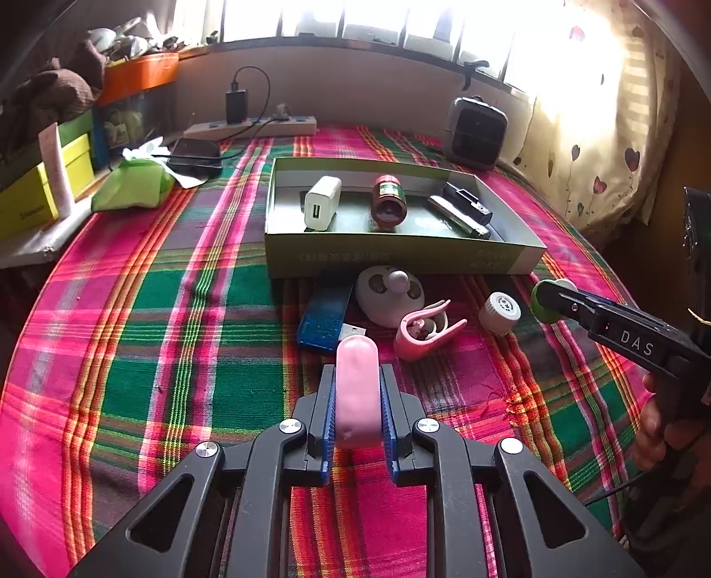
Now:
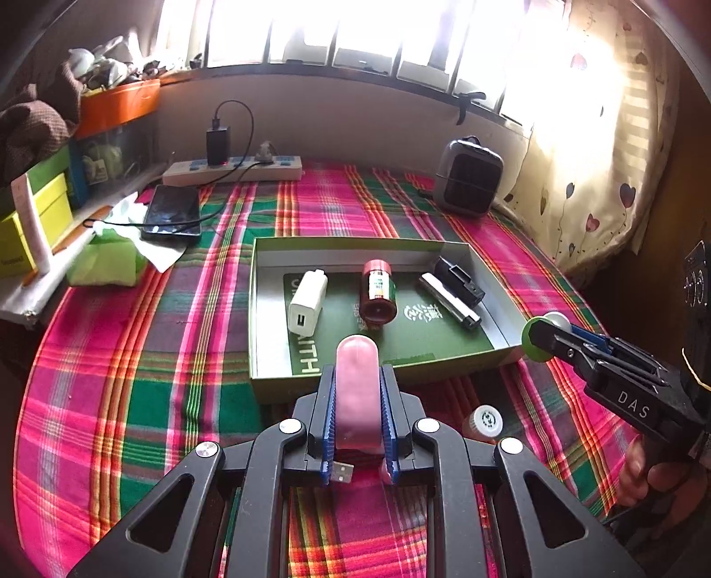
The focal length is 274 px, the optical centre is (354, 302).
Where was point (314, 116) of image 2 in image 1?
[327, 82]
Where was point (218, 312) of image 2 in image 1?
[237, 217]
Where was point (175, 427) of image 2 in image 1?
[181, 305]
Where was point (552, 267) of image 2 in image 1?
[561, 217]
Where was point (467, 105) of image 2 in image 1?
[472, 73]
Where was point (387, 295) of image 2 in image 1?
[397, 196]
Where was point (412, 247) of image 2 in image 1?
[420, 174]
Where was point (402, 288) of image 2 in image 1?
[412, 205]
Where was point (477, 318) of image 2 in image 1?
[485, 231]
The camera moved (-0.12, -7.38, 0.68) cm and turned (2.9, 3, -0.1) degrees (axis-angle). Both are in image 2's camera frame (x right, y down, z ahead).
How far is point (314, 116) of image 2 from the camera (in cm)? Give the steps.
Same point in image 1: (327, 82)
Lens distortion: too large to triangulate
Estimated depth ≈ 47.6 cm
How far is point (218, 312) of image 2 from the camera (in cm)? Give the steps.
Same point in image 1: (237, 217)
Lens distortion: too large to triangulate
Estimated depth ≈ 21.2 cm
